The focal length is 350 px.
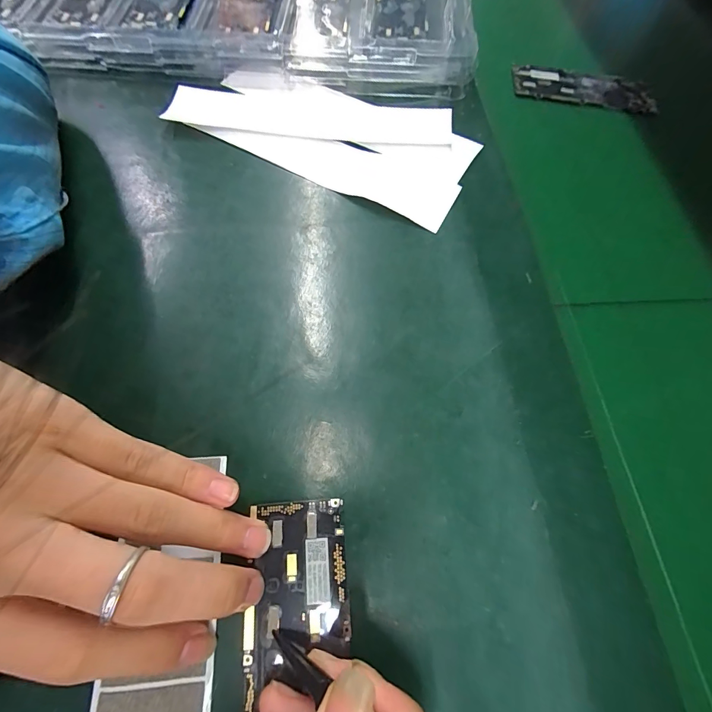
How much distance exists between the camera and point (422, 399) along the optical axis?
0.626 ft

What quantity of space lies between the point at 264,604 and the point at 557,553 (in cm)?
13.3

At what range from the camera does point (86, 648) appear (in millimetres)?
110

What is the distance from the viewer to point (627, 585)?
0.502ft

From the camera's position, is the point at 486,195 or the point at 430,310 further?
the point at 486,195

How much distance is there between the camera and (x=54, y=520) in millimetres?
112

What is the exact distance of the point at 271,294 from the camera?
21.2 cm

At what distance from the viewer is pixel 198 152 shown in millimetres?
260

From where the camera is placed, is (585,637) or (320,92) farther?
(320,92)

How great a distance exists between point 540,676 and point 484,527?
0.06 m

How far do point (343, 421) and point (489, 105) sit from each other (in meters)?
0.28

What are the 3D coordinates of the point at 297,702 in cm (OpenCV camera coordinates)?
(-2.1, 12.8, 12.7)

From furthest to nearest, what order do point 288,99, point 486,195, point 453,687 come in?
point 288,99 > point 486,195 > point 453,687

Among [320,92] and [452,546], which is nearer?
[452,546]

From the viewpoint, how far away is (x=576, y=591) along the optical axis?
0.501 ft

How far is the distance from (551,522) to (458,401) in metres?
0.07

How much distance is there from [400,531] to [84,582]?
120 millimetres

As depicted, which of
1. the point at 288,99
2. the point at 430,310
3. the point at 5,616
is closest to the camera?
the point at 5,616

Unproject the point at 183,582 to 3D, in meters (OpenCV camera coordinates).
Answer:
(-0.058, 0.076, 0.115)

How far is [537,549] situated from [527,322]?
0.12 m

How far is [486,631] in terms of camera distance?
15.0cm

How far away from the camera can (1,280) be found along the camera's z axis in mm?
171

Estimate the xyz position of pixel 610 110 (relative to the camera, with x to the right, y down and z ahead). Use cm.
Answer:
(22.0, -21.2, 30.5)
